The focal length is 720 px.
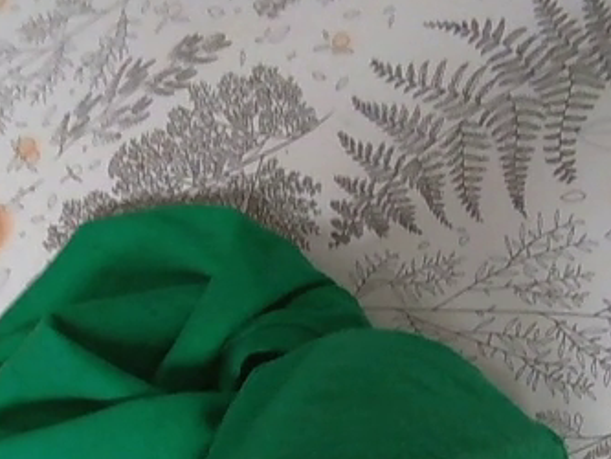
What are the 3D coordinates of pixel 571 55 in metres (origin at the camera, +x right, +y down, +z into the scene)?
(0.113, -0.073, 0.319)

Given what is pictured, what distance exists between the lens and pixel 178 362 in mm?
288

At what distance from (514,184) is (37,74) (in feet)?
0.850

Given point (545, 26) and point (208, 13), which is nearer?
point (545, 26)

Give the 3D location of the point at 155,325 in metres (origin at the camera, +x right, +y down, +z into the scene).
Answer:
(-0.065, 0.042, 0.305)

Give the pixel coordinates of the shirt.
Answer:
[226, 419]

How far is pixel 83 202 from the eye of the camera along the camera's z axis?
1.197 ft

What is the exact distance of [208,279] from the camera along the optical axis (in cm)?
31.0

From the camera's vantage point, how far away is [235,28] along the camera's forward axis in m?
0.369

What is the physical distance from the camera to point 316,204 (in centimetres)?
33.1

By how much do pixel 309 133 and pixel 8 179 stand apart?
0.167m

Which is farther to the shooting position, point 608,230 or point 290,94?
point 290,94

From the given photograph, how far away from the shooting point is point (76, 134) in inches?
14.86

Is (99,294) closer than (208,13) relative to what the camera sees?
Yes

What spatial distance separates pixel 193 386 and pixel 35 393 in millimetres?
66

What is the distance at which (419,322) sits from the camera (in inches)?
11.92

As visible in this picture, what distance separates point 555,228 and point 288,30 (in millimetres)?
158

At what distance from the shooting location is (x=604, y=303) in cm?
28.6
